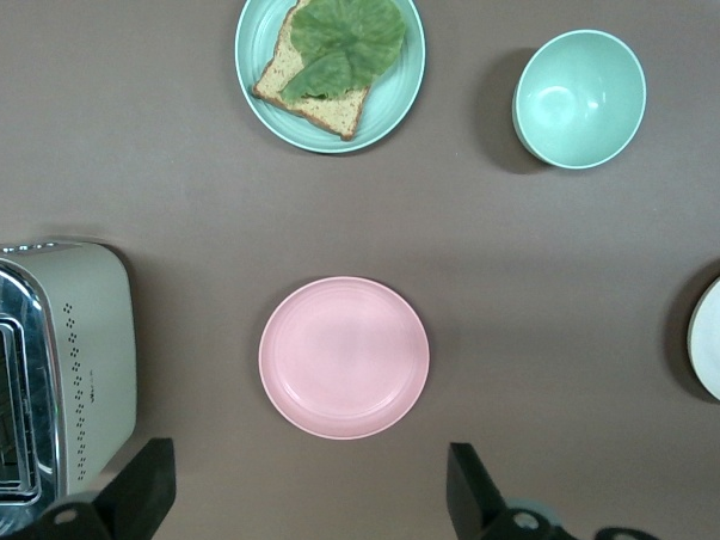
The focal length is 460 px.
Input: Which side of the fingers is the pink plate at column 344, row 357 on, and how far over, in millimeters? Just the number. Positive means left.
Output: -13
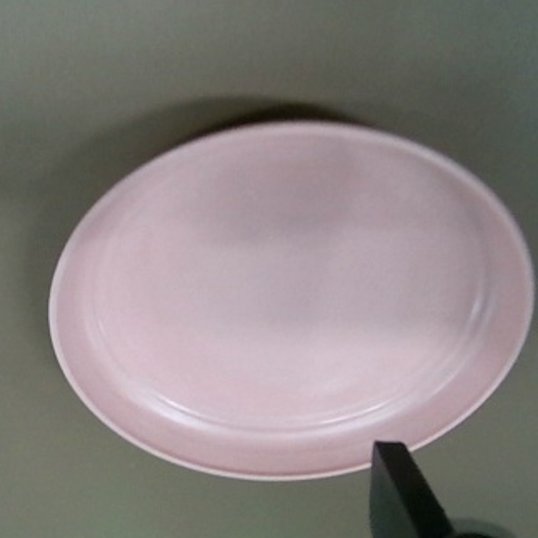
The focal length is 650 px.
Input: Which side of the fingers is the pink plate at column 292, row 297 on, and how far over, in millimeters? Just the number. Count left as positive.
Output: -40
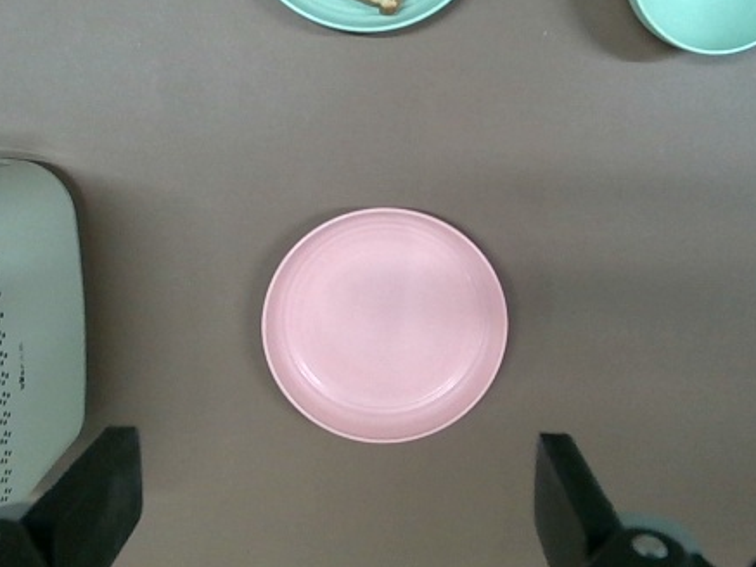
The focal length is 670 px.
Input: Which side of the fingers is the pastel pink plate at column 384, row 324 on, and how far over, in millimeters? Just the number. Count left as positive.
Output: -12
